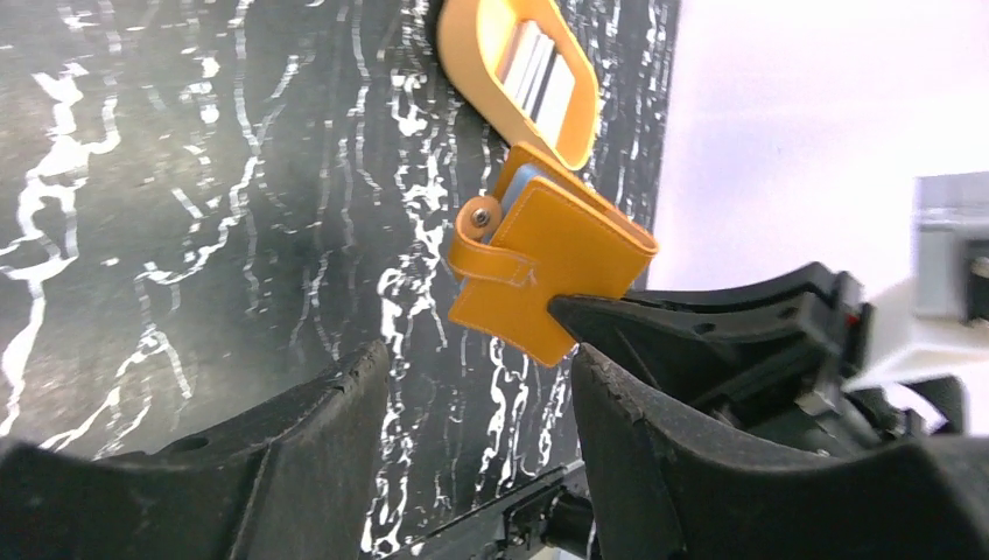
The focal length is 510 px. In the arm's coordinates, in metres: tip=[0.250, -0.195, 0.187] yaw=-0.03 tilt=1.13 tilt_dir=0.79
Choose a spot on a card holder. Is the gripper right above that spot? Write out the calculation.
Card holder: at (551, 244)
Where the gripper would land: (196, 289)
Offset right in the image ≈ 0.098 m
Offset up in the image ≈ 0.022 m
Image right, in the arm's axes = (cos(yaw), sin(yaw)) = (cos(-0.03), sin(-0.03)) = (1.000, -0.030)
Image up, in the arm's axes = (-sin(yaw), cos(yaw)) = (0.030, 1.000)
Move = offset right × image right + offset up × image up = 0.098 × (1.000, -0.030) + 0.022 × (0.030, 1.000) = (0.099, 0.019) m
New position = tip + move = (0.250, -0.195) + (0.099, 0.019) = (0.349, -0.176) m
Distance to move = √(0.099² + 0.019²) = 0.101 m
Lined up (within 0.02 m)? 0.101 ≥ 0.02, so no
